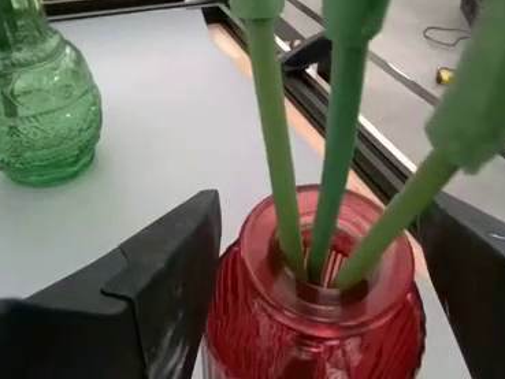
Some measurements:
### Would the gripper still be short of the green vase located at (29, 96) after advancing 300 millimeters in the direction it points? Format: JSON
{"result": false}

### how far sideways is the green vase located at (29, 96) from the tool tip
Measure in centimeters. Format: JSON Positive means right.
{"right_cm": -14.6}

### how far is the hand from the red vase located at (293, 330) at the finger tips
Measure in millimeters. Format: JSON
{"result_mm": 33}

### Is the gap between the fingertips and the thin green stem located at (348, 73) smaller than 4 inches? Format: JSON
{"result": true}

